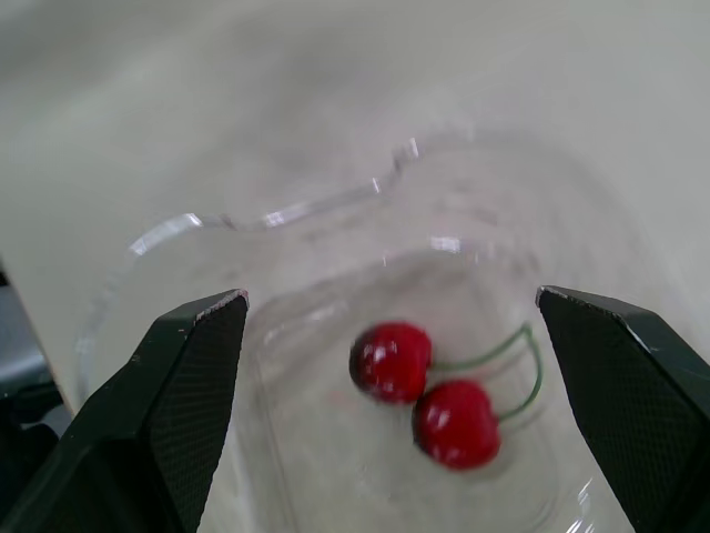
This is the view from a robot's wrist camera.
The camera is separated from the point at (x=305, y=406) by 18.4 centimeters.
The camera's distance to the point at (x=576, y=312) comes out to 8.7 centimeters.
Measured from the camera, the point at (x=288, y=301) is 19.4 centimeters away.
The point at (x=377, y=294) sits 19.2 centimeters from the camera.
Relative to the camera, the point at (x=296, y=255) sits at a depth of 19.9 centimeters.
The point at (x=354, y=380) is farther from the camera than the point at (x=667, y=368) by 10.8 centimeters.
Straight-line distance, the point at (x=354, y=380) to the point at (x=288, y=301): 4.8 centimeters.
